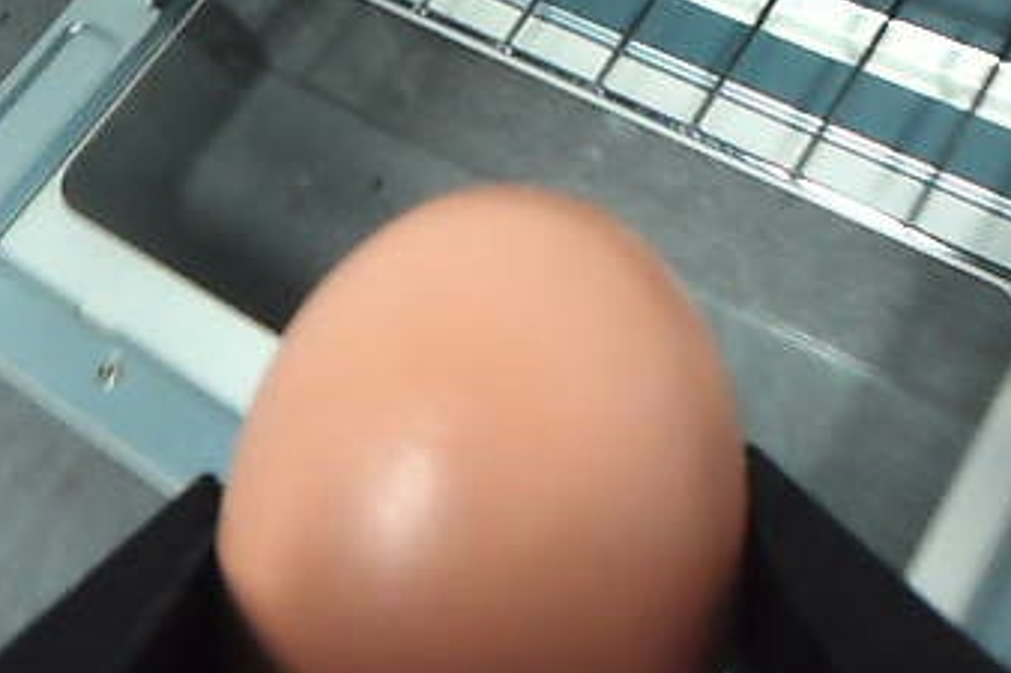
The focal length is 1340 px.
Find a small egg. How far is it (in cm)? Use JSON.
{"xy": [480, 515], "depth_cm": 9.1}
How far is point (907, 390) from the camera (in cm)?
31.6
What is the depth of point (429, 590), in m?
0.090
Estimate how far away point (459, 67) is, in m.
0.386
